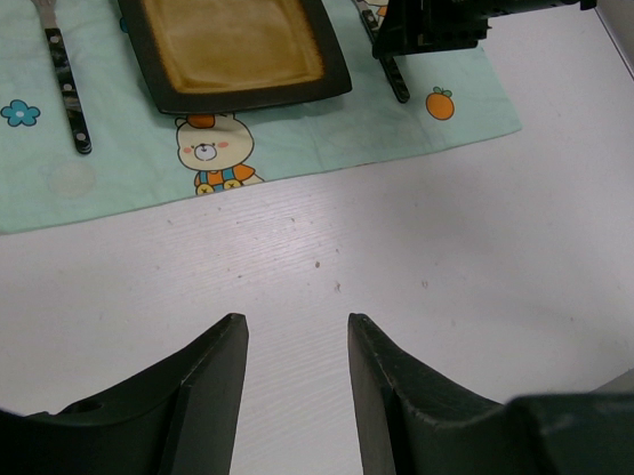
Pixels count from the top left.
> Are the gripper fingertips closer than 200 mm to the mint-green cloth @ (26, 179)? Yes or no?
no
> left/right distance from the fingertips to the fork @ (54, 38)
That's 211 mm left.
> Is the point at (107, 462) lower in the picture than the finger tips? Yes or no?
Yes.
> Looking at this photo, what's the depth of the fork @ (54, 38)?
About 373 mm.
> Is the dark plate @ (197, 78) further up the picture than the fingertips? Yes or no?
Yes.
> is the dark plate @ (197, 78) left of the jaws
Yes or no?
yes
